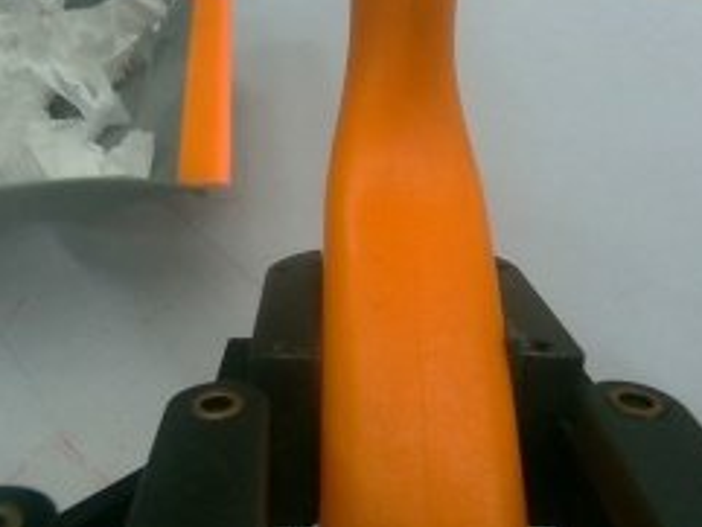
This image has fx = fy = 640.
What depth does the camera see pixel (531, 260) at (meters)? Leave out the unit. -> 0.247
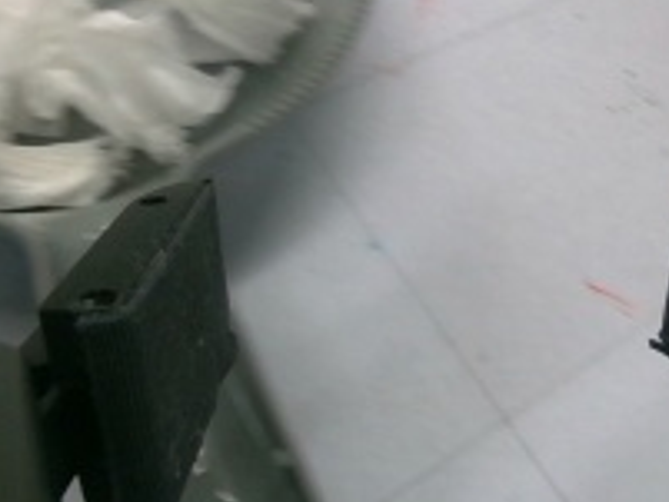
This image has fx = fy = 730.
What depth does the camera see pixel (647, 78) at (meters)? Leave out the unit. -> 0.199
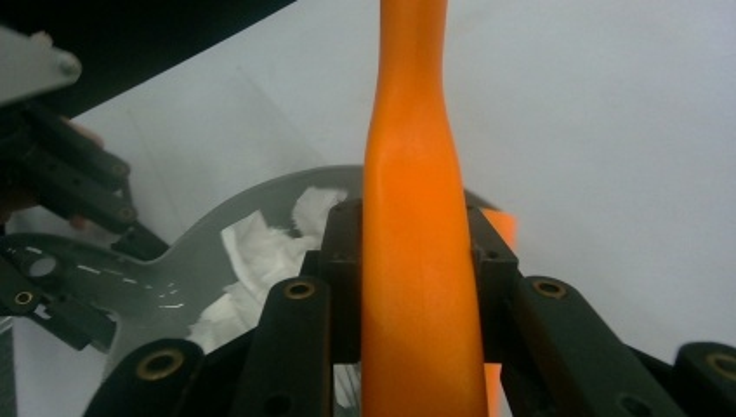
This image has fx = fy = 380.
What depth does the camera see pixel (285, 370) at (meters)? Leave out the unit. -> 0.052
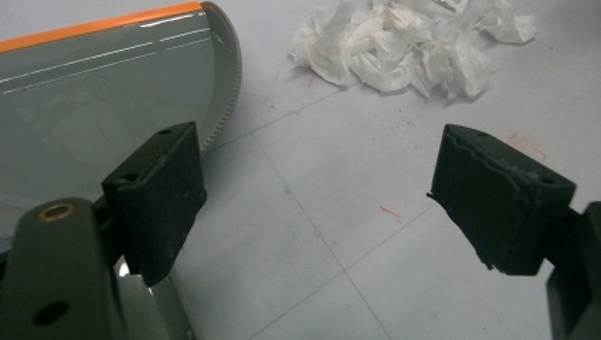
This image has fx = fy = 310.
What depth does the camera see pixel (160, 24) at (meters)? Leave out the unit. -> 0.208
